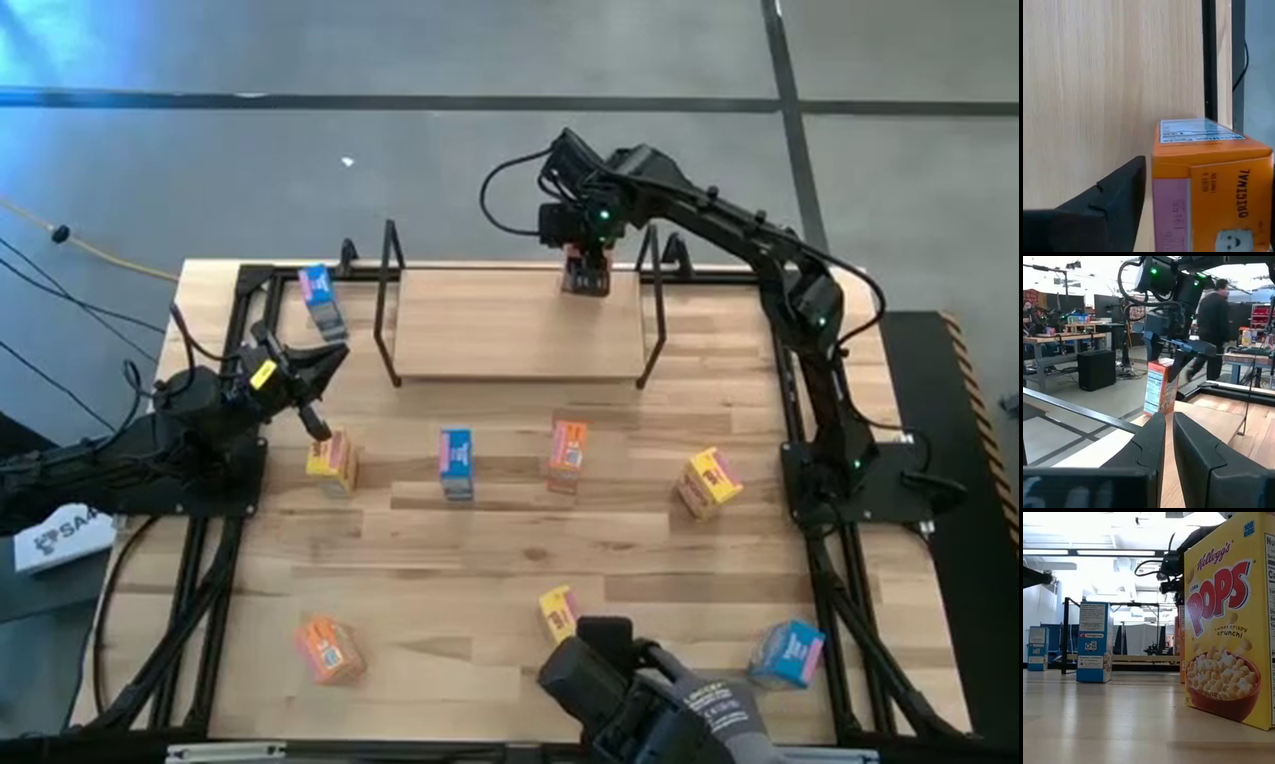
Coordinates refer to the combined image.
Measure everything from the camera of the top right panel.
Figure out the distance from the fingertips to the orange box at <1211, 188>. 35 mm
